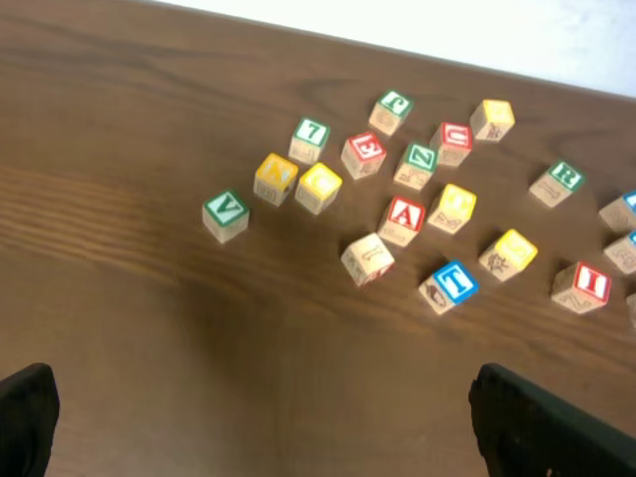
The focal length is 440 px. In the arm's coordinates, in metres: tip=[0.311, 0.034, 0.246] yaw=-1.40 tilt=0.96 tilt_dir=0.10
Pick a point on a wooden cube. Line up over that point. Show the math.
Wooden cube: pixel (318, 187)
Spot straight below the gripper: (221, 448)
Offset right in the picture ≈ 0.075 m
Offset up in the picture ≈ 0.210 m
Picture right, in the arm's axes = (cos(yaw), sin(yaw)) = (cos(-1.40), sin(-1.40)) = (0.170, -0.985)
Picture up, in the arm's axes = (-sin(yaw), cos(yaw)) = (0.985, 0.170)
Move = offset right × picture right + offset up × picture up = 0.075 × (0.170, -0.985) + 0.210 × (0.985, 0.170) = (0.220, -0.038) m
Target = tip + move = (0.311, 0.034) + (0.220, -0.038) = (0.531, -0.004) m
Distance to move = √(0.220² + (-0.038)²) = 0.223 m
Lined up already (within 0.02 m)? 0.223 ≥ 0.02, so no
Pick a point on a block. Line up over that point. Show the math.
Block: pixel (366, 257)
Spot straight below the gripper: (221, 448)
Offset right in the picture ≈ 0.112 m
Offset up in the picture ≈ 0.144 m
Picture right, in the arm's axes = (cos(yaw), sin(yaw)) = (cos(-1.40), sin(-1.40)) = (0.170, -0.985)
Picture up, in the arm's axes = (-sin(yaw), cos(yaw)) = (0.985, 0.170)
Move = offset right × picture right + offset up × picture up = 0.112 × (0.170, -0.985) + 0.144 × (0.985, 0.170) = (0.161, -0.086) m
Target = tip + move = (0.311, 0.034) + (0.161, -0.086) = (0.472, -0.052) m
Distance to move = √(0.161² + (-0.086)²) = 0.183 m
Lined up already (within 0.02 m)? 0.183 ≥ 0.02, so no
